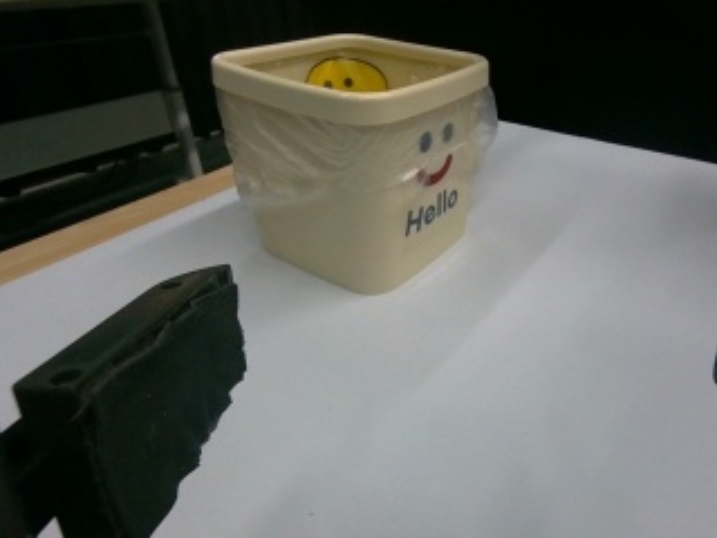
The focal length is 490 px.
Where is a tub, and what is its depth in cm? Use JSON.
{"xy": [350, 225], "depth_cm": 33.3}
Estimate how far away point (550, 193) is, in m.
0.518
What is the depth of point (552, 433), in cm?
26.4
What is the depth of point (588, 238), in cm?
44.1
